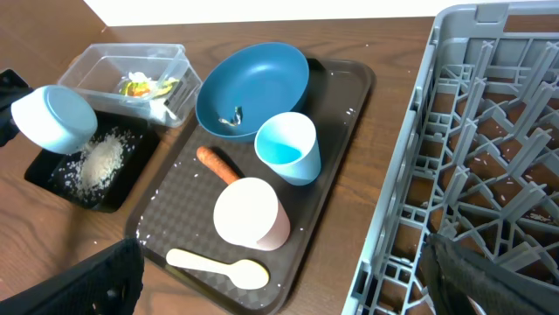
which way to nudge the arm for the black tray at (169,223), left or right

Left

Given the gripper's current pointing direction, how far ahead of the fingertips is the black tray at (169,223)?

28.6cm

How far laterally do the gripper fingers have to travel to be aligned with the carrot?

Left 11.1cm

Along the approach axis only, how far from the fingertips to the carrot?

33.6cm

